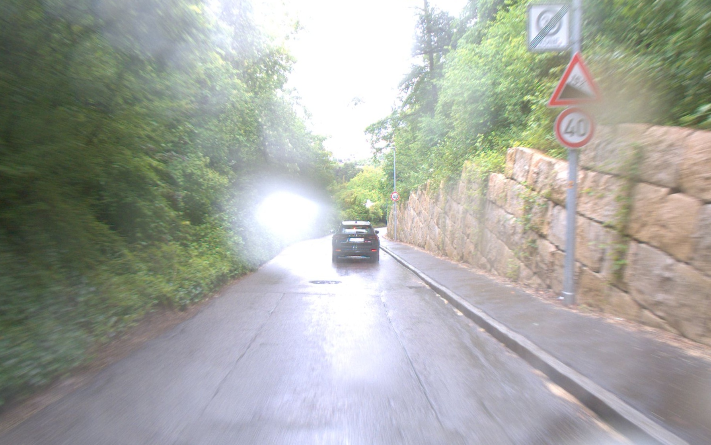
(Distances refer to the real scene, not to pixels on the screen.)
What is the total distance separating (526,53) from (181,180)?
793 cm

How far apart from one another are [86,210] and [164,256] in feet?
7.14

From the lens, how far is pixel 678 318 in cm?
718

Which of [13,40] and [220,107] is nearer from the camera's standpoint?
[13,40]

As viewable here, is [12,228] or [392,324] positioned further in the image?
[392,324]

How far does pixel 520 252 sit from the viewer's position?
13447 millimetres

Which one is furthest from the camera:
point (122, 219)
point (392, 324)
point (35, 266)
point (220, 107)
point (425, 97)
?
point (425, 97)

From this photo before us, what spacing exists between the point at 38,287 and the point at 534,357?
5477mm

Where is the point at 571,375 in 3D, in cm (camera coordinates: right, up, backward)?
(204, -137, -602)

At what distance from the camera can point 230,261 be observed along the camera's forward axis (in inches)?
620

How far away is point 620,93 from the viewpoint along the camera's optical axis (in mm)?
10937

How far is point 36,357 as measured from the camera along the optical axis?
18.6 ft

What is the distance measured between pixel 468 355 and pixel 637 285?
2695 mm

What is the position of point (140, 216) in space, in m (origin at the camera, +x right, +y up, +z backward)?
(-3.98, 0.10, -11.95)

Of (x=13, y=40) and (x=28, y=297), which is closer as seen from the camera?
(x=28, y=297)

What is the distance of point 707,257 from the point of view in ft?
22.1

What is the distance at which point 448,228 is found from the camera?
21792 mm

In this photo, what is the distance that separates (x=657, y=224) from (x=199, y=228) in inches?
376

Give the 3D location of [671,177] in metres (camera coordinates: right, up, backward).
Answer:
(3.85, 0.52, -7.75)

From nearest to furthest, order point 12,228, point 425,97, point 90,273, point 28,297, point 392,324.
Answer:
point 28,297 < point 12,228 < point 90,273 < point 392,324 < point 425,97

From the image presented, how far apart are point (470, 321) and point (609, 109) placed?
14.5 feet

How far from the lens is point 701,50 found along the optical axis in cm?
836

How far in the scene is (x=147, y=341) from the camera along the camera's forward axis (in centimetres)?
805
